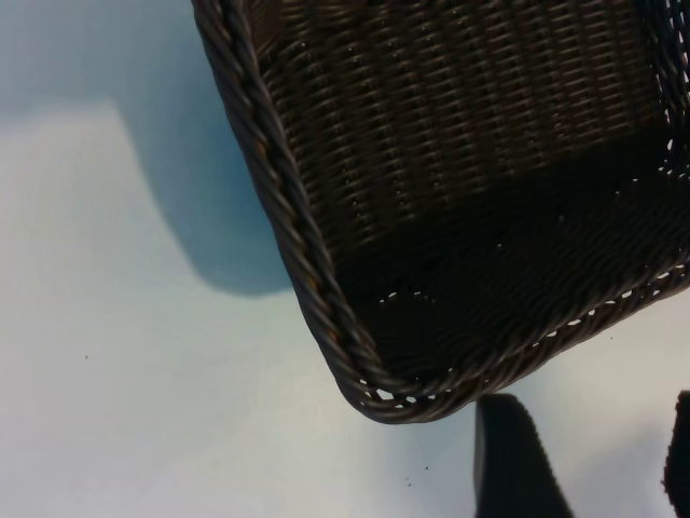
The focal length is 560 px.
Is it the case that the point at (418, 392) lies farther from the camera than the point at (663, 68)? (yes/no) No.
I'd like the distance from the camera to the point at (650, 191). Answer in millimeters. Around 238 millimeters.
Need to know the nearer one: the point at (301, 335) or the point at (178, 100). The point at (178, 100).
